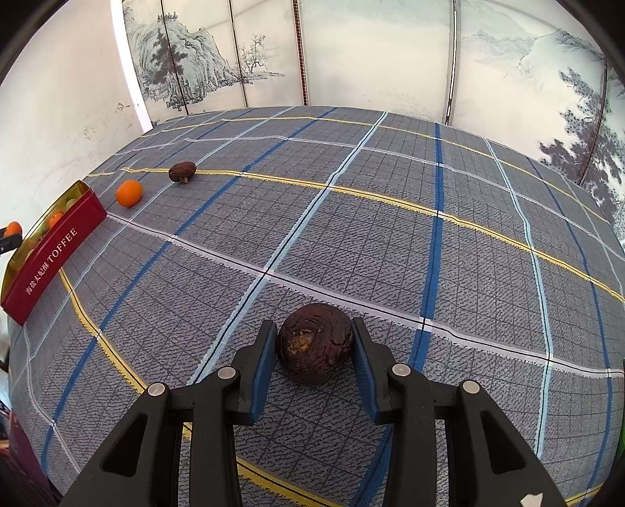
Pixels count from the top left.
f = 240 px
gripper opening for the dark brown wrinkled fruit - 1.5 inches
